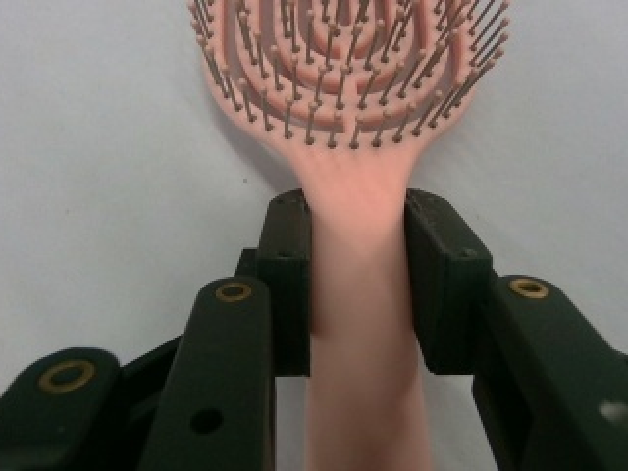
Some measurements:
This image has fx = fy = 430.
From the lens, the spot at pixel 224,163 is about four inches away.
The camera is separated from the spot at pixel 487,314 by three inches.
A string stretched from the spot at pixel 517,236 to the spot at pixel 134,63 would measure four inches.
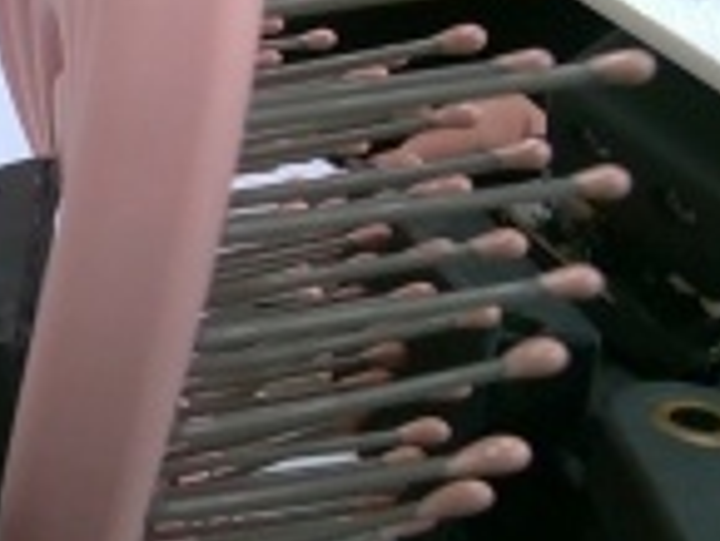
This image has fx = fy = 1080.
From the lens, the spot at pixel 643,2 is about seven inches away.
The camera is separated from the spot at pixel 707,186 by seven inches.
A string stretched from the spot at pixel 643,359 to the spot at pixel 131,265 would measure six inches.
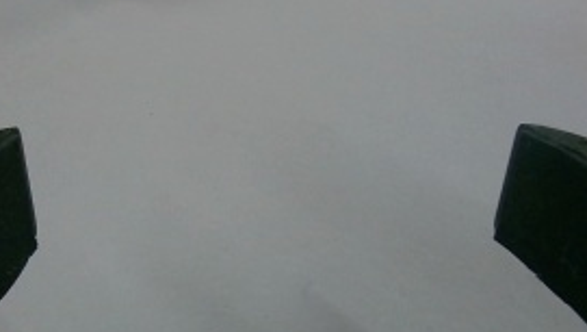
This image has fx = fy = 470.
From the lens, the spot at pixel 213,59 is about nine inches away.
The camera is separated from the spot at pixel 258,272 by six inches.
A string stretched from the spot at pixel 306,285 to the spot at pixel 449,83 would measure five inches.
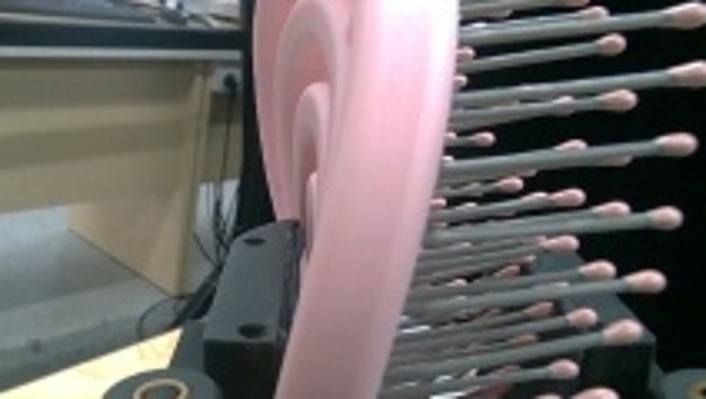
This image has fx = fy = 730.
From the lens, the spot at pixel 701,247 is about forty-five inches away.
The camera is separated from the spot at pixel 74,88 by sixty-four inches.
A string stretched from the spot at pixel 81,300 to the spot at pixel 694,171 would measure fifty-nine inches.
